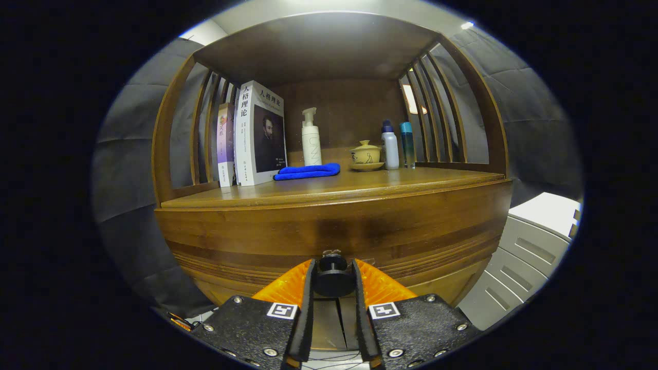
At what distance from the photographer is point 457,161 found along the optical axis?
0.275 meters

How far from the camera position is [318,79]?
438 mm

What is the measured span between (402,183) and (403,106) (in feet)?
1.502

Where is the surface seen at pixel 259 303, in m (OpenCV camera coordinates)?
(-0.039, 0.068, 0.062)

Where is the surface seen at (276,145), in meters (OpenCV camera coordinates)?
(-0.141, -0.133, 0.389)

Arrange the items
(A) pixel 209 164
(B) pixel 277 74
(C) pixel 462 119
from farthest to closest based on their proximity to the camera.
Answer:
1. (B) pixel 277 74
2. (A) pixel 209 164
3. (C) pixel 462 119

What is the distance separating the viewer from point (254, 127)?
29.0 cm

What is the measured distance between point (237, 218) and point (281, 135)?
0.341 meters

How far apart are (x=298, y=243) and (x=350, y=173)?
22.6cm

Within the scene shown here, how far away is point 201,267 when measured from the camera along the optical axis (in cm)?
15.6

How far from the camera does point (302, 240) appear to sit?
0.149 metres

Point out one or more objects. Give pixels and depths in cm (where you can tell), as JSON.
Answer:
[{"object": "drawer knob", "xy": [333, 277], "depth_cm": 11.6}, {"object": "wooden cabinet", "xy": [422, 231], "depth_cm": 14.8}, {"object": "countertop", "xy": [360, 182]}]

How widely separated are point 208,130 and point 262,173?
0.183m

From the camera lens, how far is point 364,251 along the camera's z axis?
0.494 feet

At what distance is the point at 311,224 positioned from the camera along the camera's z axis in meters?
0.147

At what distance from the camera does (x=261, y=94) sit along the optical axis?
297 mm

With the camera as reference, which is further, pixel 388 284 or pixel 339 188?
pixel 339 188

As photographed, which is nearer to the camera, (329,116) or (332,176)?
(332,176)
